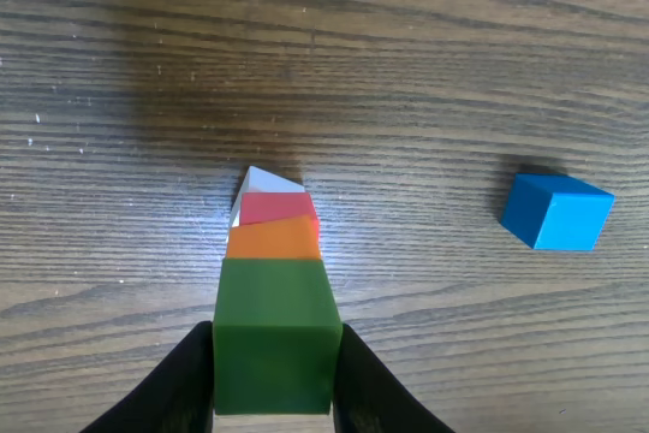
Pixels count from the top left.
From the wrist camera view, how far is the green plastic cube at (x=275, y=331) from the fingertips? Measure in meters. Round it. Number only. 0.02
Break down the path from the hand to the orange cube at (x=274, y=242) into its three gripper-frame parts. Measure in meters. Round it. 0.00 to the left, 0.02 up, 0.02 forward
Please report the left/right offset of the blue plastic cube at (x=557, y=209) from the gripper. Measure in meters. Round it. 0.11 to the right
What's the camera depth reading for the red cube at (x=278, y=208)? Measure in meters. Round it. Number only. 0.13
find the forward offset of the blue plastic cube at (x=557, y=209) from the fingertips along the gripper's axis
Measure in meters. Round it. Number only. 0.07
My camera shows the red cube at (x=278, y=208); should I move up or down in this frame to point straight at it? up
